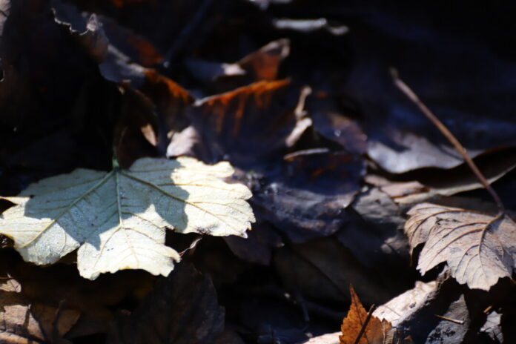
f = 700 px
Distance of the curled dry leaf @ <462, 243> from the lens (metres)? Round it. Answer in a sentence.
That's 0.24m.
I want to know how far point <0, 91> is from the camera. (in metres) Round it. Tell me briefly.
Depth: 0.25m.
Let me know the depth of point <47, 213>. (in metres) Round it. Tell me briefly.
Looks like 0.24m.
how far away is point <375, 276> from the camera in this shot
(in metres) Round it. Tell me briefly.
Estimated at 0.26m.
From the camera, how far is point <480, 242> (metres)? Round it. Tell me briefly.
Roughly 0.24m from the viewpoint.
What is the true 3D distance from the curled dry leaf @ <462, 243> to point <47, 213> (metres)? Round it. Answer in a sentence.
That's roughly 0.14m.
